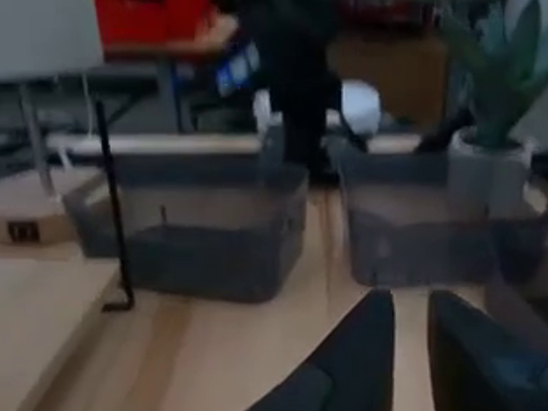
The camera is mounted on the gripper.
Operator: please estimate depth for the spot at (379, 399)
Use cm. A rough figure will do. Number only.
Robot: 6
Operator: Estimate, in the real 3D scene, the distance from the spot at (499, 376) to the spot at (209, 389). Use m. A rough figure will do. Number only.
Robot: 0.37
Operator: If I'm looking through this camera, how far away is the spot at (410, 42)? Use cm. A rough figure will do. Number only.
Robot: 230
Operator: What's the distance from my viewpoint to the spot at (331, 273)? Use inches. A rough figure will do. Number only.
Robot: 21
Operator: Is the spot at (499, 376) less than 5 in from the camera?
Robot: Yes
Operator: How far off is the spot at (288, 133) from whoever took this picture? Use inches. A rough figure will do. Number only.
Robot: 28
